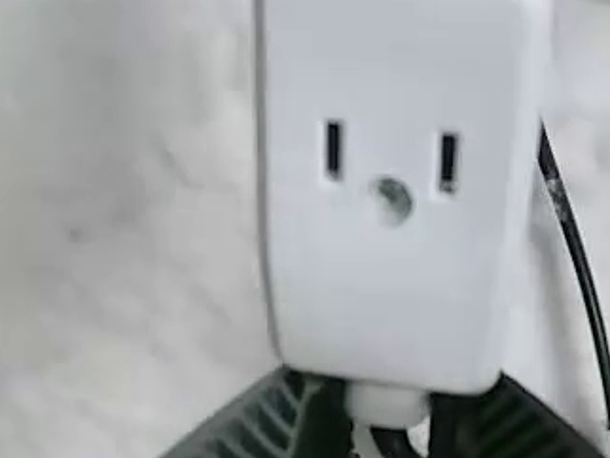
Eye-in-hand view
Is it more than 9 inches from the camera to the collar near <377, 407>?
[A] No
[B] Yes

A

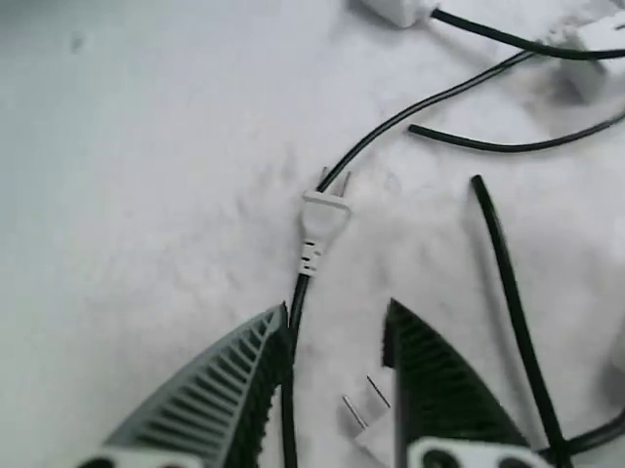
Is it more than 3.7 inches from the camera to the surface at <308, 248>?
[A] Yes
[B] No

A

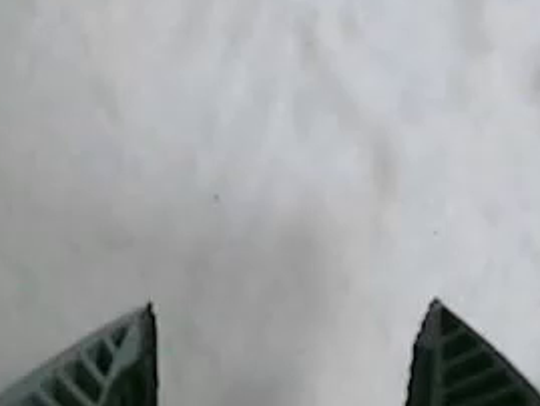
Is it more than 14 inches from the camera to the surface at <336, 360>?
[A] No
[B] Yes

A

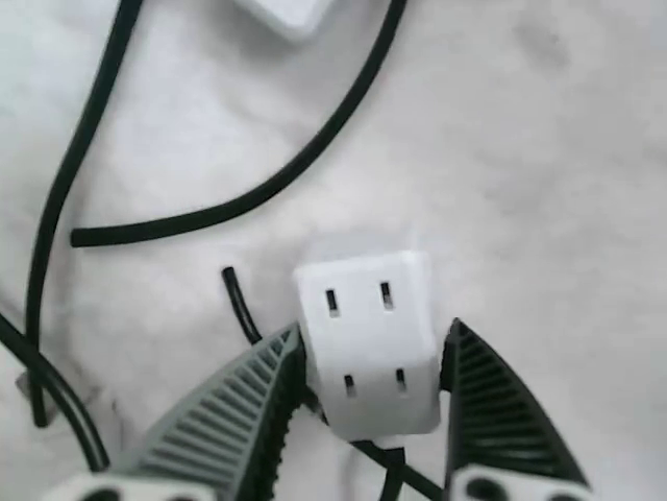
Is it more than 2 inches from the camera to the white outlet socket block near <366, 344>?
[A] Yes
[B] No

A

